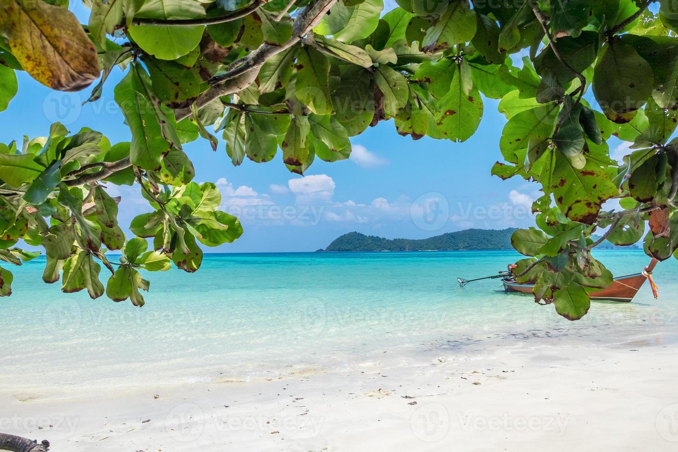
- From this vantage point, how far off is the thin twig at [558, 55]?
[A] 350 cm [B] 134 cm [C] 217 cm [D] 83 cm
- D
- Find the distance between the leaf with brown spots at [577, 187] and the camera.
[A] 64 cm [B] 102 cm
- B
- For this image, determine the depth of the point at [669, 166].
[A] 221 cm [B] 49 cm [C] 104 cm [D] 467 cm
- C
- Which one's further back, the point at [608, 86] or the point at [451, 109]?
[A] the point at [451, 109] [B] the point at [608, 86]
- A
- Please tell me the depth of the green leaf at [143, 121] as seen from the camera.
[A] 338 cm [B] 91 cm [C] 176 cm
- B
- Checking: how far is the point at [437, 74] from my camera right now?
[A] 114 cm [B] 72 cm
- A
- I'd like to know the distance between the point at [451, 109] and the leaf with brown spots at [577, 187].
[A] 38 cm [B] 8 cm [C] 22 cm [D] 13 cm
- A
